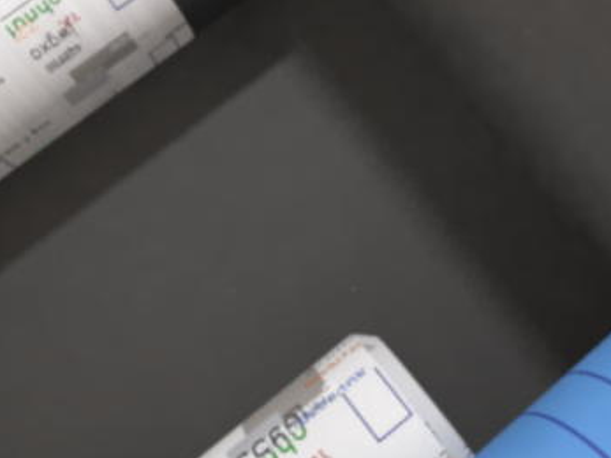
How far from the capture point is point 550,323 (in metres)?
0.421

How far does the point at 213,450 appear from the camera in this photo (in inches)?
14.70

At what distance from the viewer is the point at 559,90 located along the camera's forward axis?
32.2 centimetres

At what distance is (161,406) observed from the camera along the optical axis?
0.425 metres

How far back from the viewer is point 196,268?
1.413ft

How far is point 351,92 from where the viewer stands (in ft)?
1.433

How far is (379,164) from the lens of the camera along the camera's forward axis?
432 mm

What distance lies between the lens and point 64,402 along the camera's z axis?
427mm
